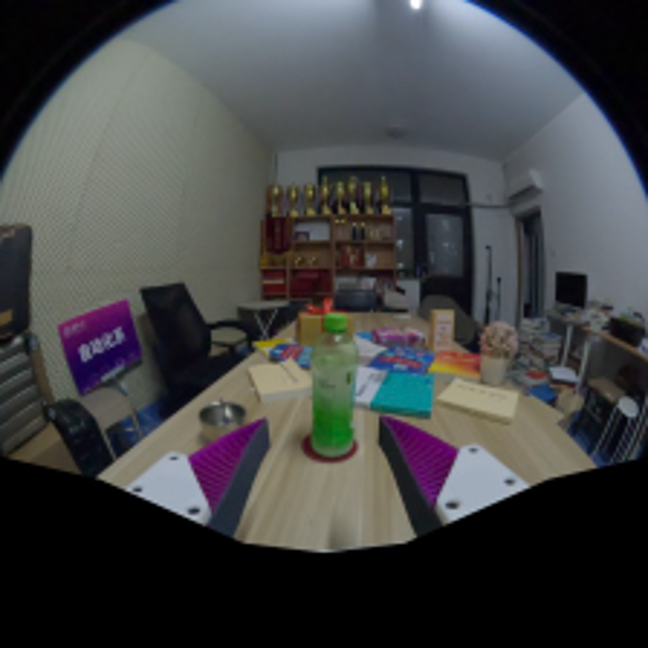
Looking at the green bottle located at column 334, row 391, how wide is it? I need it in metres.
I'd put it at 0.051 m.
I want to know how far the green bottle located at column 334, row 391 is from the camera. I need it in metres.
I'd say 0.308 m.
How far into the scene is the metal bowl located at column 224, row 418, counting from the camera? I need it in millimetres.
Roughly 346 mm from the viewpoint.
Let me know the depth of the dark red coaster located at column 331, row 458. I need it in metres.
Estimated at 0.335 m.
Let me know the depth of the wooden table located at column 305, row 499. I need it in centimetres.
The wooden table located at column 305, row 499 sits about 25.3 cm away.
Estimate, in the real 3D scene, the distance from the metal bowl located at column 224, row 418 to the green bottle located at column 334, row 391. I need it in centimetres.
Just about 18.0 cm.
